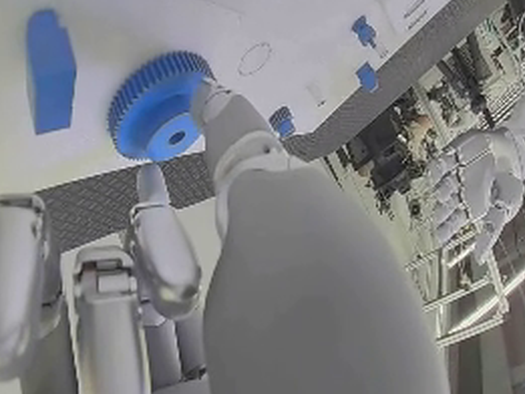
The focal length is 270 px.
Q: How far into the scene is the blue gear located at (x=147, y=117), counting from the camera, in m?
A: About 0.121 m.
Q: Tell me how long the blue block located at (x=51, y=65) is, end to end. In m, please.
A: About 0.031 m.
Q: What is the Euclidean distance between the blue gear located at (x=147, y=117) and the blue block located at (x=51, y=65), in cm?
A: About 6.3 cm.
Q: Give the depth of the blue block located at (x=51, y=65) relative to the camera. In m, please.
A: About 0.059 m.
